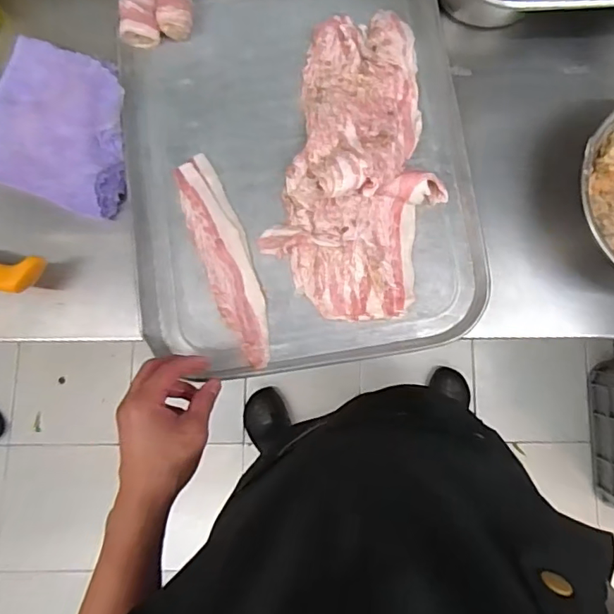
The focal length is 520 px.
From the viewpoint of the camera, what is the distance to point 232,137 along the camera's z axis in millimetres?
578

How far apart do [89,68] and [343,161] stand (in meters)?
0.292

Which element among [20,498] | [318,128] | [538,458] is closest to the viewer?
[318,128]

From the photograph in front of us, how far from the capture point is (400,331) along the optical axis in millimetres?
539

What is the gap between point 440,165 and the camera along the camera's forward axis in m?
0.547

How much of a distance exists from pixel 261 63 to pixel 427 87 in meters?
0.190

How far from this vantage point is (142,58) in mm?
589

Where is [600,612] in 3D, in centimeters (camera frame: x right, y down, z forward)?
(15.7, 16.2, 27.6)

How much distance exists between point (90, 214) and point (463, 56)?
46.8 cm

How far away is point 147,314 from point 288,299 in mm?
144

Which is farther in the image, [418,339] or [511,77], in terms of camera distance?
[511,77]

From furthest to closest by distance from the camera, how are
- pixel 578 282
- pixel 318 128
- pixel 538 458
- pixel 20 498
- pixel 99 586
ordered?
pixel 20 498 → pixel 538 458 → pixel 578 282 → pixel 318 128 → pixel 99 586

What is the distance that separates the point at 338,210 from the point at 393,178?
0.212 ft

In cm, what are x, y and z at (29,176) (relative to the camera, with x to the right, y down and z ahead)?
(-29.1, -14.1, 57.6)

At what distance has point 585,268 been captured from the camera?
1.943ft

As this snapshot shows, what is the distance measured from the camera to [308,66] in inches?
22.06

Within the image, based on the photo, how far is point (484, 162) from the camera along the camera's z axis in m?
0.647

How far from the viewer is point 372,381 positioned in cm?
135.4

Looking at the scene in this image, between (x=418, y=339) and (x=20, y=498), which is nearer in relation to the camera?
(x=418, y=339)

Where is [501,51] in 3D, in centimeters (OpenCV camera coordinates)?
(23.9, -31.5, 59.4)

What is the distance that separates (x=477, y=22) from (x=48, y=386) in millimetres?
1330

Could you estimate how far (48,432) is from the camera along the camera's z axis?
144.9cm

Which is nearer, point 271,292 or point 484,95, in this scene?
point 271,292
